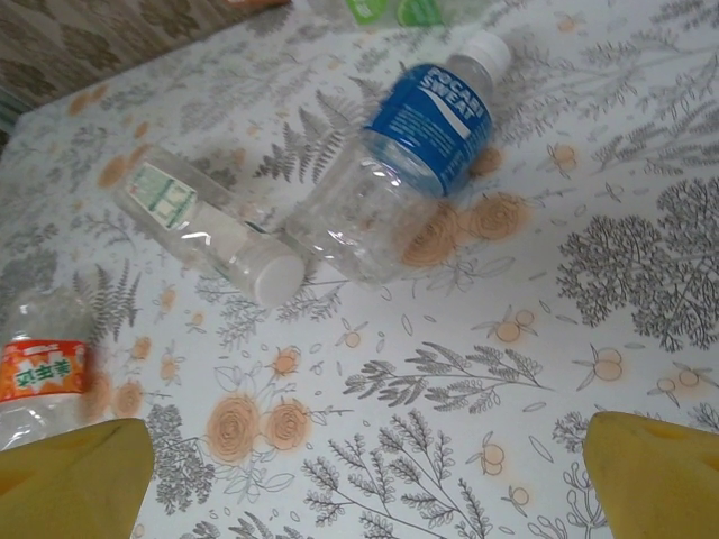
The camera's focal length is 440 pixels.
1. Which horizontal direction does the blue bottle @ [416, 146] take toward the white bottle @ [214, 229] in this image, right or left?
Left.
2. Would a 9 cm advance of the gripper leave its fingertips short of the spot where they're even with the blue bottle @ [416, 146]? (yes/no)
Yes.
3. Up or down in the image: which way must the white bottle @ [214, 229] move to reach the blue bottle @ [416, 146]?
Up.
